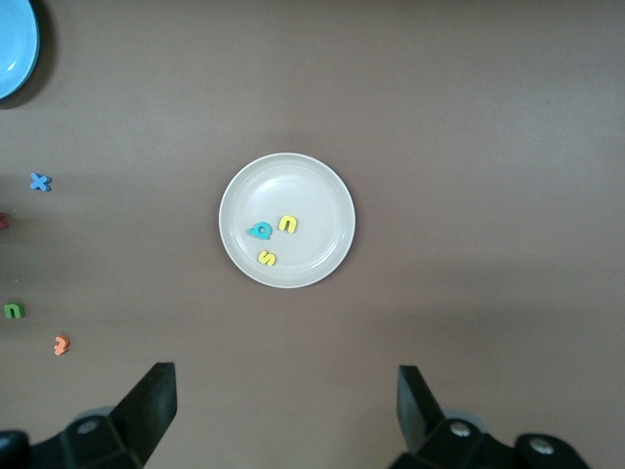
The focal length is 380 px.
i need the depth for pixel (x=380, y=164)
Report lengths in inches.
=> 22.1 inches.
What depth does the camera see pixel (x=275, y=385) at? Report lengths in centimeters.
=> 61.7 centimeters.
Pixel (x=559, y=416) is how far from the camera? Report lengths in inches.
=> 24.2 inches.
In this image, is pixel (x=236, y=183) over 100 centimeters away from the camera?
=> Nope.
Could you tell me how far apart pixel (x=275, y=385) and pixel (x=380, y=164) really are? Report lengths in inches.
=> 15.3 inches.
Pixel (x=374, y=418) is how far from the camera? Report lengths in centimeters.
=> 62.2 centimeters.
